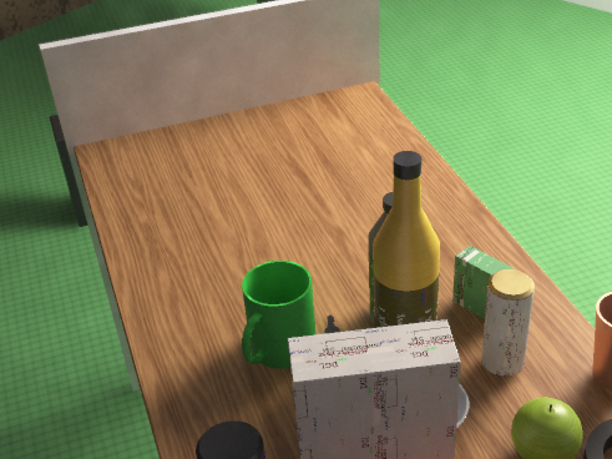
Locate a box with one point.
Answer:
(375, 419)

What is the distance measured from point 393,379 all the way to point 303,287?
0.332 m

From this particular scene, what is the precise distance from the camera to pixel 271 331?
106.9 cm

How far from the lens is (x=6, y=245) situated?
2.388 meters

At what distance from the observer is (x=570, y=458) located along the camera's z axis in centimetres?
93.1

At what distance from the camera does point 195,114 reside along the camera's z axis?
1606mm

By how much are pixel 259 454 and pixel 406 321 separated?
250 mm

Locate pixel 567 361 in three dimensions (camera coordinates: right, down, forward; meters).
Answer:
(0.326, 0.164, 1.085)

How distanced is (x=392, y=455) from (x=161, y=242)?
0.589 meters

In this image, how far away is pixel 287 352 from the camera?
42.94 inches

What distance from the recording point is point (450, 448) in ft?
2.850

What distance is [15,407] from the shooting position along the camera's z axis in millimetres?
1924

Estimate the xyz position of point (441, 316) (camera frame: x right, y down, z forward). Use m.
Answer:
(0.180, 0.115, 1.164)

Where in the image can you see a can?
[506, 322]

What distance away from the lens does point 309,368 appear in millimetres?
802

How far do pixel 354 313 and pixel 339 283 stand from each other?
0.065 metres
